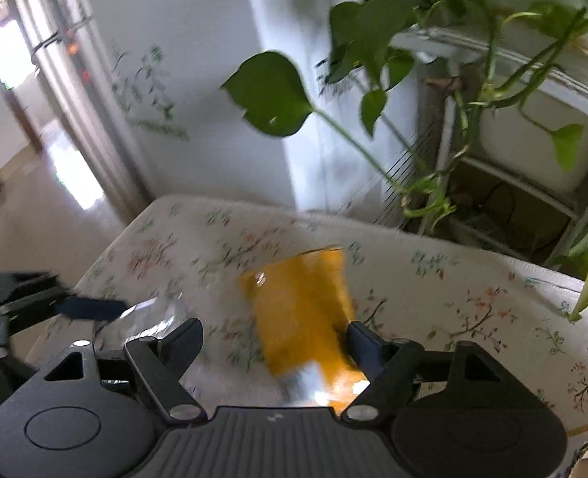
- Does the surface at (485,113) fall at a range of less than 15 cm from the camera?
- no
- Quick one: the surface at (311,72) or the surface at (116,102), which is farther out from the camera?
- the surface at (116,102)
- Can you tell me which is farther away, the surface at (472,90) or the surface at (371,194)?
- the surface at (371,194)
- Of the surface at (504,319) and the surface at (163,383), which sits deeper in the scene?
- the surface at (504,319)
